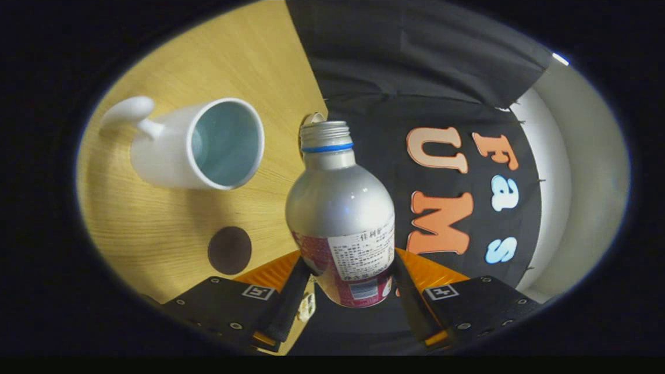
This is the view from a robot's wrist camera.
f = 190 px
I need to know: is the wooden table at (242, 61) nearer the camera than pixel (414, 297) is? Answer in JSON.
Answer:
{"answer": false}
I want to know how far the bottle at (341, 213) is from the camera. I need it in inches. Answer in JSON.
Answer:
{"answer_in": 3.5}
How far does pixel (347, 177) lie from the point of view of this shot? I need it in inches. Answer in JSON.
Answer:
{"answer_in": 3.8}
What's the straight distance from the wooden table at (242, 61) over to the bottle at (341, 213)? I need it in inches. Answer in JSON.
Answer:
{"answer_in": 13.1}
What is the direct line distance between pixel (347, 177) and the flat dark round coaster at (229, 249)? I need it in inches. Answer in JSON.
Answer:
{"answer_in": 10.1}
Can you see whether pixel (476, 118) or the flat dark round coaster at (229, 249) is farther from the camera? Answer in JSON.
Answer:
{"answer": "pixel (476, 118)"}
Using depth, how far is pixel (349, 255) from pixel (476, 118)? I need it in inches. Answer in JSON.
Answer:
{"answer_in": 44.4}
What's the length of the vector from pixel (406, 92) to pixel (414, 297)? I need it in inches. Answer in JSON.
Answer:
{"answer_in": 39.4}
